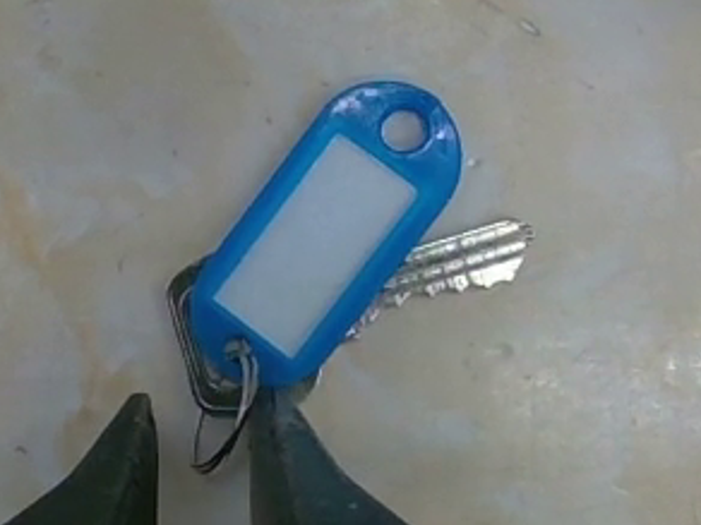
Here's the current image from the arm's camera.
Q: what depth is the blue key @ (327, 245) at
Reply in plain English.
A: From the viewpoint of this photo, the blue key @ (327, 245) is 14.9 centimetres away.
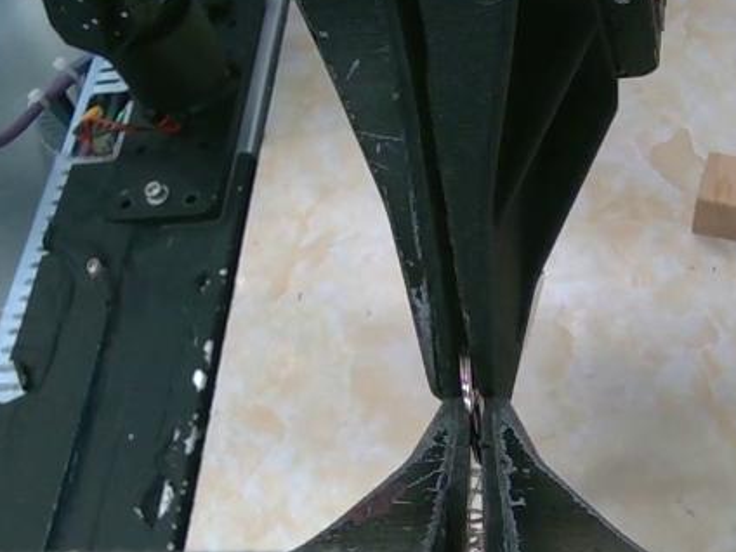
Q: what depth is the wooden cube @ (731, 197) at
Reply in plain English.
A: From the viewpoint of this photo, the wooden cube @ (731, 197) is 33.7 centimetres away.
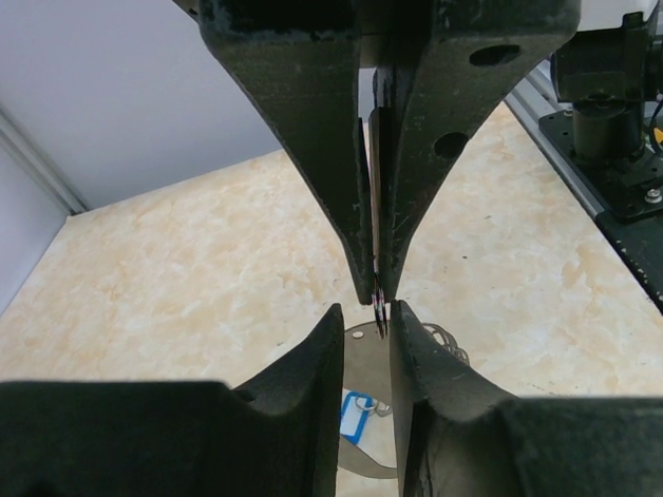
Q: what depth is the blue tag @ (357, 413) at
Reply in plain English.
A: From the viewpoint of this photo, the blue tag @ (357, 413) is 34.2 centimetres away.
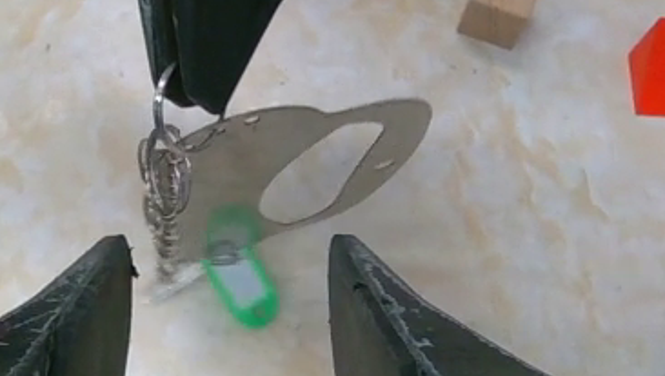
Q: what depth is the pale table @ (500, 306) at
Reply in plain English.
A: From the viewpoint of this photo, the pale table @ (500, 306) is 36.2 centimetres away.
